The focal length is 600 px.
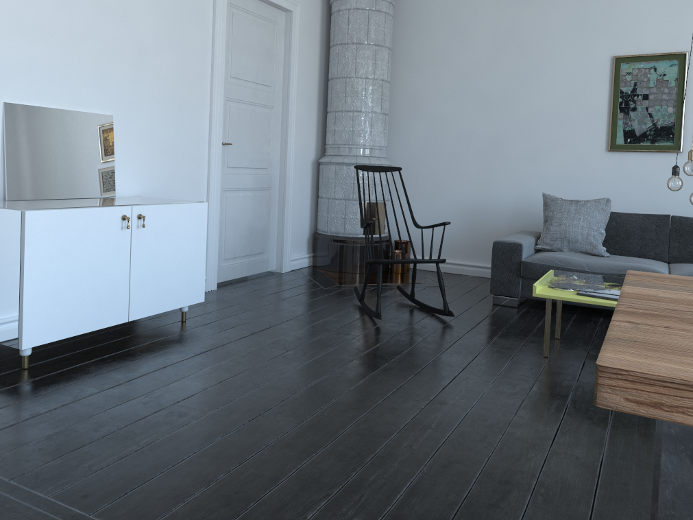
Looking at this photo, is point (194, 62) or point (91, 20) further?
point (194, 62)

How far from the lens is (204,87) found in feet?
14.2

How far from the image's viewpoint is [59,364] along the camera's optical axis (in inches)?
115

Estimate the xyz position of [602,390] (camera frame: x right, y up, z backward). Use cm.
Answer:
(36, -18, -88)

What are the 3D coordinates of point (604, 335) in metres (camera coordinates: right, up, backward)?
(1.62, -0.46, -3.87)

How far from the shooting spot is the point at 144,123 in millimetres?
3866

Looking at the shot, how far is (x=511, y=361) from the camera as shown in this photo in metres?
3.25

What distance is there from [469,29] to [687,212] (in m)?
2.49

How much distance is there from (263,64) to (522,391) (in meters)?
3.48

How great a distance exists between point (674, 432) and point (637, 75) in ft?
15.3

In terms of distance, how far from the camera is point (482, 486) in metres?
2.00

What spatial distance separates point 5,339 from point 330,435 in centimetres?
157

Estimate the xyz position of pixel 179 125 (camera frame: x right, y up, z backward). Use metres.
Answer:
(-1.17, 0.94, -4.16)

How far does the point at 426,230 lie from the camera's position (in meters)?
5.98

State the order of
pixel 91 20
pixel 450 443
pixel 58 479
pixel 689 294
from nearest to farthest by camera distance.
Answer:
pixel 689 294, pixel 58 479, pixel 450 443, pixel 91 20

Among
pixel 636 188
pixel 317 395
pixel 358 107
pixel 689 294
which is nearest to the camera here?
pixel 689 294

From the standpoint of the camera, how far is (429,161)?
5.88 meters

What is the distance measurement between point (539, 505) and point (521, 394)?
0.93 metres

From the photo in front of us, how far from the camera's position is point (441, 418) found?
2.49m

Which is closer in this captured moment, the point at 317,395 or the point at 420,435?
the point at 420,435

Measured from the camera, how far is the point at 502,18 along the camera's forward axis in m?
5.38

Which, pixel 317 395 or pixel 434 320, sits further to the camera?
pixel 434 320

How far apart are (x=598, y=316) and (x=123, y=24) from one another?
3750mm
